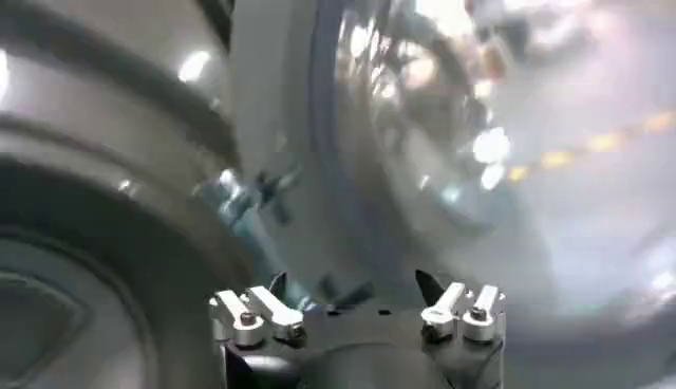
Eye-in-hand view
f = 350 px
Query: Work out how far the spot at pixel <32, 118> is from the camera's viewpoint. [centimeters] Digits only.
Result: 20.6
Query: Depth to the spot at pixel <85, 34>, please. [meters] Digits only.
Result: 0.222
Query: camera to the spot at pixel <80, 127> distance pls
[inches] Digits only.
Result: 8.8
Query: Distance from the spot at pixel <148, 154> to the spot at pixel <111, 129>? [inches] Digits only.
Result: 1.1
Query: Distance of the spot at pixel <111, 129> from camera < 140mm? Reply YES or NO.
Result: NO
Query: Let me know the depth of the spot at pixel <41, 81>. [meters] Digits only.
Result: 0.209
